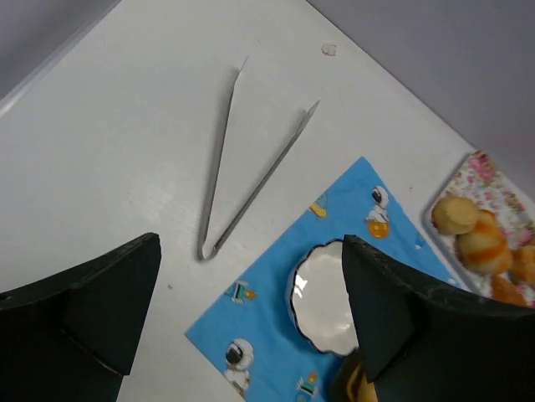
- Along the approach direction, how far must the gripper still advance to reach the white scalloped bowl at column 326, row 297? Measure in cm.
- 10.0 cm
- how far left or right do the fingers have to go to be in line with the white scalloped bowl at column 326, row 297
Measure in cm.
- right: 9.2 cm
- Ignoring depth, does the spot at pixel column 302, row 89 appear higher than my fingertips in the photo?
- yes
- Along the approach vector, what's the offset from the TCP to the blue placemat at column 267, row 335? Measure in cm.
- 5.0 cm
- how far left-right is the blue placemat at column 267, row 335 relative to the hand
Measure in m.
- right: 0.013 m
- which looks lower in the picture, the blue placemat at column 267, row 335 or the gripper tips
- the blue placemat at column 267, row 335
